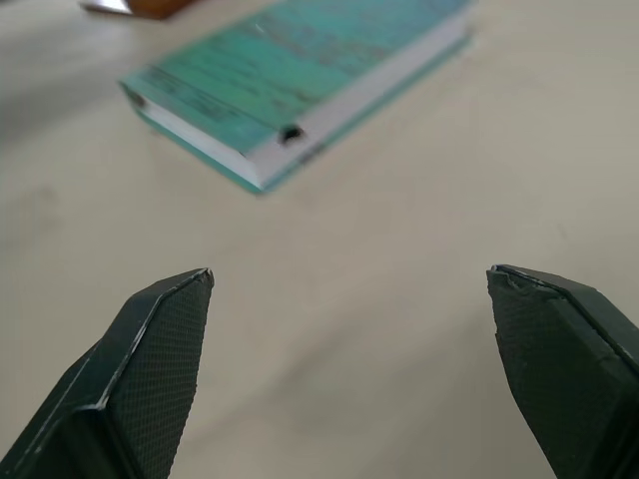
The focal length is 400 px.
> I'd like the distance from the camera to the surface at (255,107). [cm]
Estimated at 24.7 cm.
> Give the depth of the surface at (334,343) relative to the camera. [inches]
Looks like 5.6 in.
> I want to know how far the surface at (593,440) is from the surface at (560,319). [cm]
approx 1.9 cm
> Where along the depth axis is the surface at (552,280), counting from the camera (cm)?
I'd estimate 7.9 cm.
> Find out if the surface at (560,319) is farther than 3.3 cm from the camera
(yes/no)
yes
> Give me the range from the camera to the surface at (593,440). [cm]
6.1 cm from the camera.
